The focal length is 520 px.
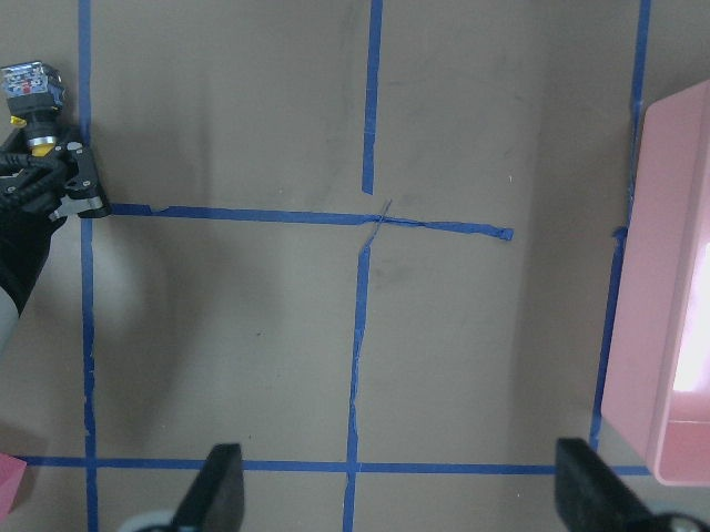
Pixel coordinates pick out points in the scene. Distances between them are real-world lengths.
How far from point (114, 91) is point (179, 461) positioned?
1.110 feet

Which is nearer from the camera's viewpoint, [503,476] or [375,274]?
[375,274]

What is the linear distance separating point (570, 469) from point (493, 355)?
0.36 m

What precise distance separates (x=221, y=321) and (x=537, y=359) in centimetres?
29.8

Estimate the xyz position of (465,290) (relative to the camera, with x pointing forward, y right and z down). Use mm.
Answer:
(477, 101, 21)

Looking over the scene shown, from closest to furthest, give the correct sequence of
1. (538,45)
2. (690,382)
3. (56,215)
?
(56,215) < (538,45) < (690,382)

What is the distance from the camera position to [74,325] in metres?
0.46

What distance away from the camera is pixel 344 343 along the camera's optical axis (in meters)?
0.48

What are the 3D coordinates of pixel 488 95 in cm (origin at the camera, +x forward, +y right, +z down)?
(45.2, 11.6, -15.1)

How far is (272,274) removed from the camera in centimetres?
46.4

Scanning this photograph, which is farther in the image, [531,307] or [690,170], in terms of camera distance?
[531,307]

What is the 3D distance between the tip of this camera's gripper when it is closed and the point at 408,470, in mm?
369

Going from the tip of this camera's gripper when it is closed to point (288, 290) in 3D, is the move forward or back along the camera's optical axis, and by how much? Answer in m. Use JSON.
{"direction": "forward", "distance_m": 0.307}

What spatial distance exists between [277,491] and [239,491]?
38.7 centimetres

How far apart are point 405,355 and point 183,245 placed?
0.23 meters

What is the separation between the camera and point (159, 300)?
0.46 meters

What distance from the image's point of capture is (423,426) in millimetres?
494

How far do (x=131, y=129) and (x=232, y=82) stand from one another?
9.5 cm

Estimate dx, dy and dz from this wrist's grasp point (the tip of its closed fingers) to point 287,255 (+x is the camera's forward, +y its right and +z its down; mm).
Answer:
(302, -74, -69)

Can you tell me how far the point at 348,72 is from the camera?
0.44 m

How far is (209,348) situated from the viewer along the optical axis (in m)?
0.47

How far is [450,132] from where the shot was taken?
454 millimetres

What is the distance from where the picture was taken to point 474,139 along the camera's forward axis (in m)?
0.46

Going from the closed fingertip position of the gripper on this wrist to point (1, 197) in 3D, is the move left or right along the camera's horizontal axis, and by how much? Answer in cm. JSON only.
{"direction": "left", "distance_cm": 24.9}

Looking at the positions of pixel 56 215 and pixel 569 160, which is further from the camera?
pixel 569 160

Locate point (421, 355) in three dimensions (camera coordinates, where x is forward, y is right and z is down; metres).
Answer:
(0.483, 0.061, 0.082)

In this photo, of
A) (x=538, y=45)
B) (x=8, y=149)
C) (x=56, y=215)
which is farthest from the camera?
(x=538, y=45)
